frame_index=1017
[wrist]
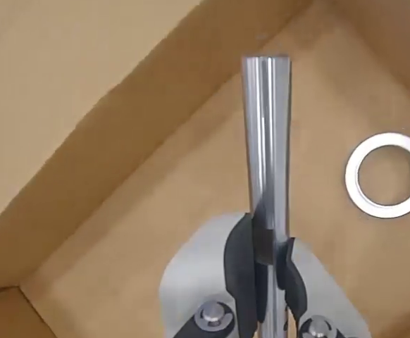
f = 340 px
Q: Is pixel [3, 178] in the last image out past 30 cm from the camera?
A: No.
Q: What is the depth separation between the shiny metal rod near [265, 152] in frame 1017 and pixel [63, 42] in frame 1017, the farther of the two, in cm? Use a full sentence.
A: Behind the shiny metal rod near [265, 152] in frame 1017, at a greater camera distance, sits pixel [63, 42] in frame 1017, by 10.6 cm.
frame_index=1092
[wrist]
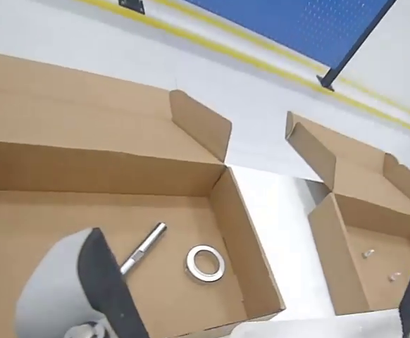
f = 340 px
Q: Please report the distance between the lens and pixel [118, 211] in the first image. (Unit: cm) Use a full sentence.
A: The distance between the camera and pixel [118, 211] in the first image comes out to 25.3 cm.
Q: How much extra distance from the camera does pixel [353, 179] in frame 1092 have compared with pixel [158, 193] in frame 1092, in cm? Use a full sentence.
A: Compared with pixel [158, 193] in frame 1092, pixel [353, 179] in frame 1092 is farther from the lens by 22.8 cm.
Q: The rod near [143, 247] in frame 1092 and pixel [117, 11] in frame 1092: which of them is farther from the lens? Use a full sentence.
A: Between the rod near [143, 247] in frame 1092 and pixel [117, 11] in frame 1092, the greater distance from the camera belongs to pixel [117, 11] in frame 1092.
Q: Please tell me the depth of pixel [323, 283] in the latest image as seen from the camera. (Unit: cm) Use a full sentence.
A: Pixel [323, 283] in the latest image lies at roughly 51.6 cm from the camera.
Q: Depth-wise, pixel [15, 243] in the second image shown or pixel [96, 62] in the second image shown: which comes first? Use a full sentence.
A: Looking at pixel [15, 243] in the second image shown and pixel [96, 62] in the second image shown, the camera sits closer to pixel [15, 243] in the second image shown.
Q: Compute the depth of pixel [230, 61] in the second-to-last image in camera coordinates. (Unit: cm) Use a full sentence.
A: The z-distance from the camera to pixel [230, 61] in the second-to-last image is 22.4 cm.
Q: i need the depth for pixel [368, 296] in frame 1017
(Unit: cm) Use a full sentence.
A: The distance between the camera and pixel [368, 296] in frame 1017 comes out to 20.0 cm.
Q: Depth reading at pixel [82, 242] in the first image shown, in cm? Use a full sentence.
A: The depth of pixel [82, 242] in the first image shown is 25.9 cm.
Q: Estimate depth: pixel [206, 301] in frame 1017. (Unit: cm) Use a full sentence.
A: Seen from the camera, pixel [206, 301] in frame 1017 lies at a depth of 9.1 cm.
